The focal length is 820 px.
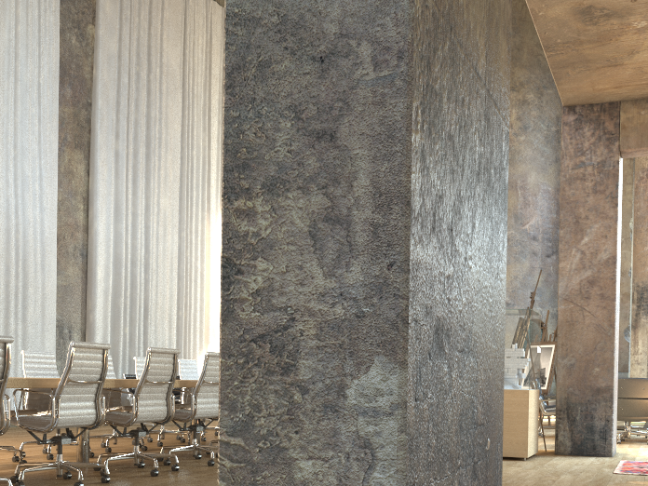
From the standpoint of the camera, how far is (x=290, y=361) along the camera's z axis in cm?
177

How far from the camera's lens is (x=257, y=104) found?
1.90 m

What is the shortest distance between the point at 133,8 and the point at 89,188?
3502mm

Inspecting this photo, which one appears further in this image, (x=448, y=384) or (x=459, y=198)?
(x=459, y=198)

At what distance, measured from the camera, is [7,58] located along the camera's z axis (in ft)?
41.4

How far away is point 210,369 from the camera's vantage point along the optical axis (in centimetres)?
732

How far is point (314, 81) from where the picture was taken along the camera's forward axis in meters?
1.86

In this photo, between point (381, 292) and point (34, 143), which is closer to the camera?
point (381, 292)

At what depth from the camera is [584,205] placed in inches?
359

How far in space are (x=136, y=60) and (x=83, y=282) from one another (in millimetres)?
4288

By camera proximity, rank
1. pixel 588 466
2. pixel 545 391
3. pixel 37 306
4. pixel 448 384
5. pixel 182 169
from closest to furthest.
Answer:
pixel 448 384 → pixel 588 466 → pixel 37 306 → pixel 545 391 → pixel 182 169

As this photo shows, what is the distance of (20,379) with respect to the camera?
543 cm

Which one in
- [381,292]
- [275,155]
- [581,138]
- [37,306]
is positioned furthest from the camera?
[37,306]

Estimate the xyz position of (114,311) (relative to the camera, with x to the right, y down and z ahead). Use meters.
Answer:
(-3.64, 1.20, 14.38)

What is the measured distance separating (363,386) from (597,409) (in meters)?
7.70

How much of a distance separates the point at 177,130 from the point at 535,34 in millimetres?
12079

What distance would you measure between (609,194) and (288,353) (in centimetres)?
795

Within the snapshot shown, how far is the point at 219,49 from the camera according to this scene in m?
18.4

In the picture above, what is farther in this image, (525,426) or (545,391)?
(545,391)

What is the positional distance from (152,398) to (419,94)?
5278 millimetres

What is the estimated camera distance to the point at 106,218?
14379 mm

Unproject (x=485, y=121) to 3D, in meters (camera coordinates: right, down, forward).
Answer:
(0.47, -0.34, 2.46)

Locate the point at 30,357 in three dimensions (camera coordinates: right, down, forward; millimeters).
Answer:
(-2833, 1097, 7914)
